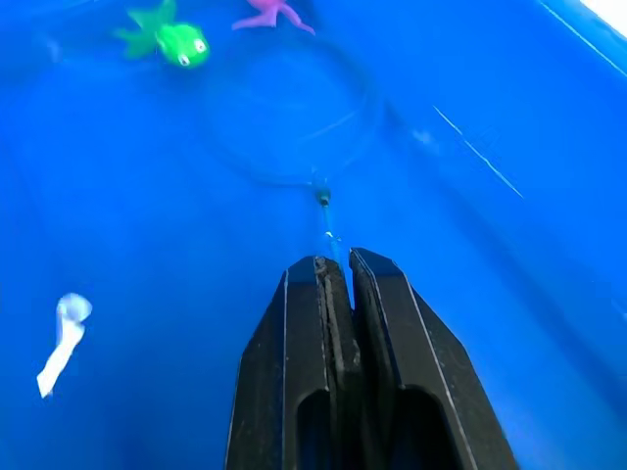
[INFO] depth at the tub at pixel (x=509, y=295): 13.0 cm
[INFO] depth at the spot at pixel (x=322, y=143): 14.7 cm
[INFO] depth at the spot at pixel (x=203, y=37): 15.1 cm
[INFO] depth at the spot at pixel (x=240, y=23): 16.0 cm
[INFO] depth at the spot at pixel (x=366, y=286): 7.4 cm
